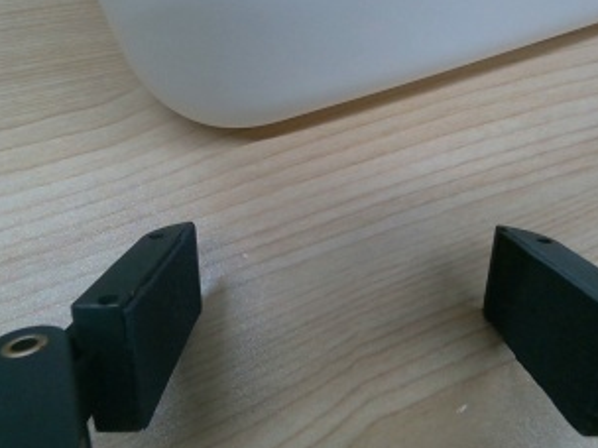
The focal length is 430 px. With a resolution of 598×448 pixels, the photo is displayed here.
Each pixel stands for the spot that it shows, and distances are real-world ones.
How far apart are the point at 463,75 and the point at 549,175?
0.05 m

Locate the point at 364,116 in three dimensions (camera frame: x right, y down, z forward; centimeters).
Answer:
(2.1, -3.4, 13.7)

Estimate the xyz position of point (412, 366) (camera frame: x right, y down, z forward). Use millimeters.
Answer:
(27, 34, 100)

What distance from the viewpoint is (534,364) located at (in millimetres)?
78

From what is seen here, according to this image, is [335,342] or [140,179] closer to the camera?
[335,342]

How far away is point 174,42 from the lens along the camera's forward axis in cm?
10.1

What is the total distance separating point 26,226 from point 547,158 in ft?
0.50

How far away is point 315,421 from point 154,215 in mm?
69

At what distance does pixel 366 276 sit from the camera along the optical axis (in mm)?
111

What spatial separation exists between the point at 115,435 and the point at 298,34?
9.7 cm

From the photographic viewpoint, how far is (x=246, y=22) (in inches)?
3.76

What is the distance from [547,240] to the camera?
0.269ft

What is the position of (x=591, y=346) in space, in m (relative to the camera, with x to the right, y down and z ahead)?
(0.044, 0.019, 0.063)

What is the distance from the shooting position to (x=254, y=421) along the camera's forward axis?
9.5cm

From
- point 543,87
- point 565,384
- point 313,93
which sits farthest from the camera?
point 543,87

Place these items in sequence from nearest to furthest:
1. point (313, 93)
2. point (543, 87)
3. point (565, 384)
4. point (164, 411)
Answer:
1. point (565, 384)
2. point (164, 411)
3. point (313, 93)
4. point (543, 87)

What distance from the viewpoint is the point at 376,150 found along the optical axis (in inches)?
5.15

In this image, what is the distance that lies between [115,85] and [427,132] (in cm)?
10.4

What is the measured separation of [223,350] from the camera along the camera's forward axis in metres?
0.10

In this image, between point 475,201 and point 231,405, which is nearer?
point 231,405

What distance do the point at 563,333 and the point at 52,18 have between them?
0.19 metres

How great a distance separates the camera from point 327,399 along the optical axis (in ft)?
0.32

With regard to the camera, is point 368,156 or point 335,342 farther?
point 368,156
